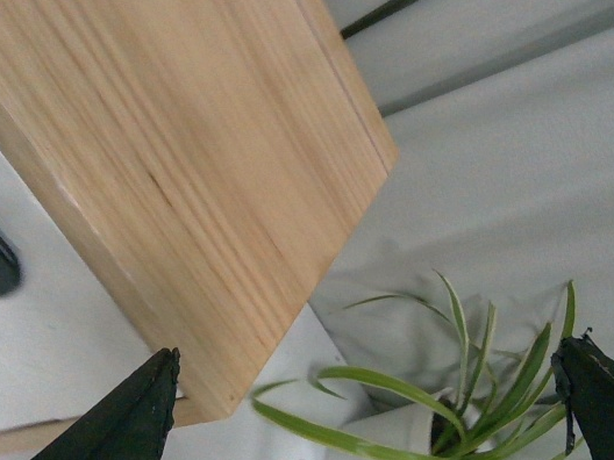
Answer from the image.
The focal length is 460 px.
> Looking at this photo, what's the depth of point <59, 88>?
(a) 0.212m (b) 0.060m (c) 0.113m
(c)
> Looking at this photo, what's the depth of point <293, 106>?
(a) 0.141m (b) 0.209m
(b)
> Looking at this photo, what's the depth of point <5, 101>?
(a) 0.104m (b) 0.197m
(a)
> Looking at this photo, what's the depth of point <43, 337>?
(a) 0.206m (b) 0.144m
(b)
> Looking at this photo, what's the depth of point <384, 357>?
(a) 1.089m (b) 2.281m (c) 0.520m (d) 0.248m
(c)
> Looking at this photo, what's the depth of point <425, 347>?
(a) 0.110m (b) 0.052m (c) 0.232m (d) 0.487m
(d)
